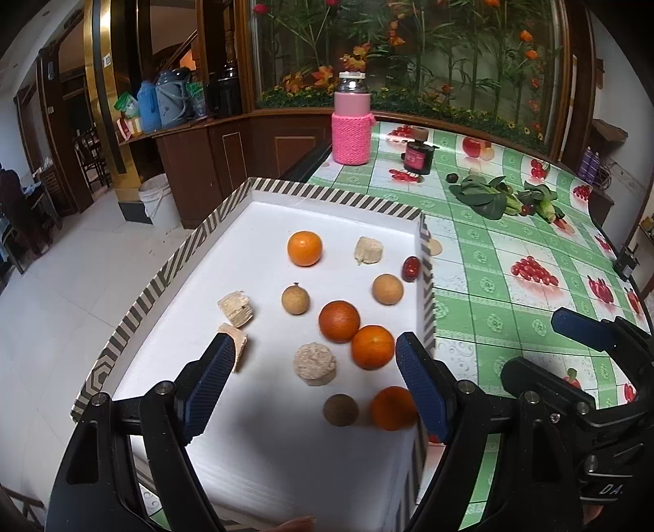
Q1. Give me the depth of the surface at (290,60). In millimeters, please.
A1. 999

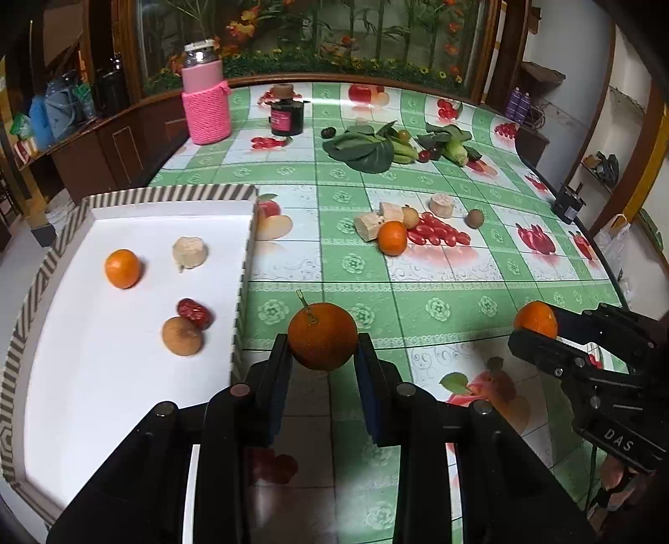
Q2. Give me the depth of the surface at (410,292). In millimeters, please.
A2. 210

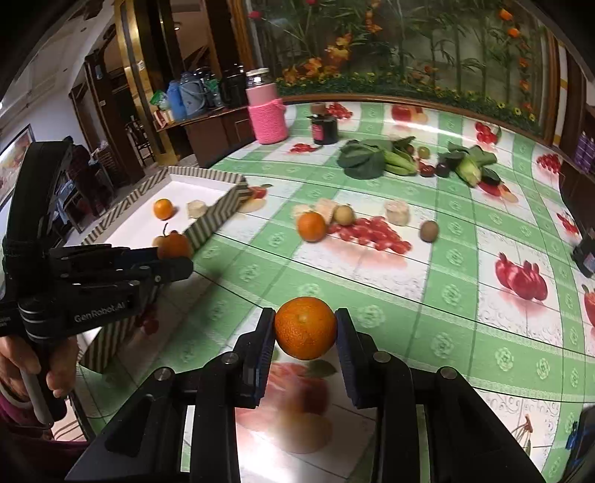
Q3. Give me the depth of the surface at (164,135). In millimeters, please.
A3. 1598

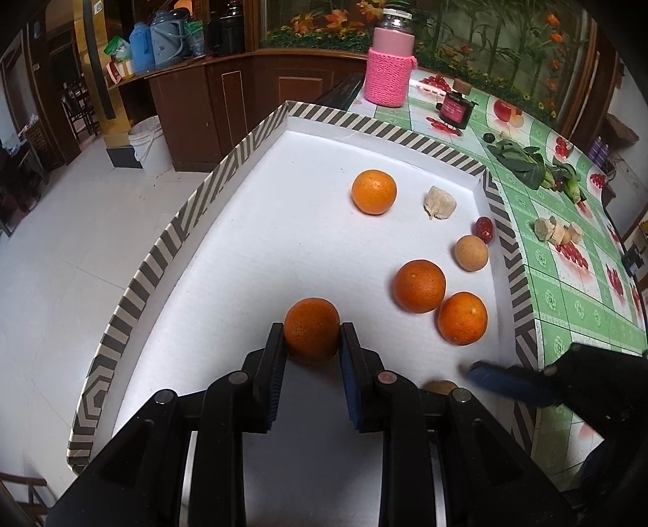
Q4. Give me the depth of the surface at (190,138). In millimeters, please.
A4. 1215

